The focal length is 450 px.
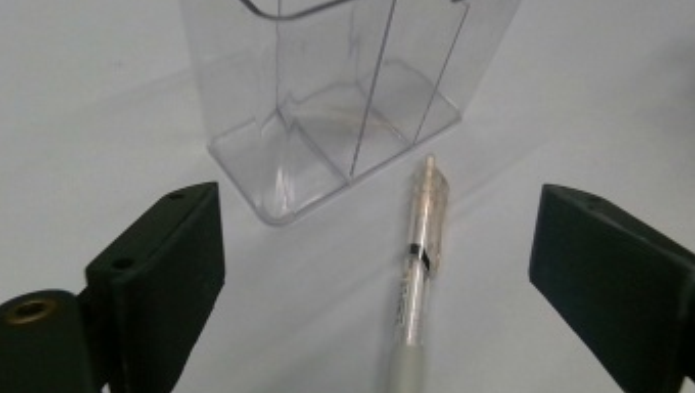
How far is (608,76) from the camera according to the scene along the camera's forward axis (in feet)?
0.931

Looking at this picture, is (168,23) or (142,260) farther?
(168,23)

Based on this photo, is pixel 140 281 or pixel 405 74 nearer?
pixel 140 281

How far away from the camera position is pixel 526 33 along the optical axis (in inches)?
11.70

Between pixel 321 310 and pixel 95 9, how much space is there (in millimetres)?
221

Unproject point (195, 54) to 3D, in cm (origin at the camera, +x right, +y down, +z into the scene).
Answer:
(-5.7, -5.3, 16.7)

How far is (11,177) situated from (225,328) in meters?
0.117

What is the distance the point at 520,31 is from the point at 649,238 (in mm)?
260

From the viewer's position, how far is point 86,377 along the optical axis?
54mm

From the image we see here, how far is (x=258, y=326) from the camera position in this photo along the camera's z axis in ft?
0.549

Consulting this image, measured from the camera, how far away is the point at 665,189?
234 millimetres

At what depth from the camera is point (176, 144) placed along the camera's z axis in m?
0.211

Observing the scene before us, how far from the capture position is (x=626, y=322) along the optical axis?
7.7 centimetres

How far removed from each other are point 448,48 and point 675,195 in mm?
158

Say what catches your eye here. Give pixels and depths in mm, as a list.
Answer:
- pen (413, 289): 181 mm

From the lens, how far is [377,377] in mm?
162

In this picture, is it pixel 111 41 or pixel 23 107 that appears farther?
pixel 111 41

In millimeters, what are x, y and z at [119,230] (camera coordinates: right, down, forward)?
(-94, 14, 183)
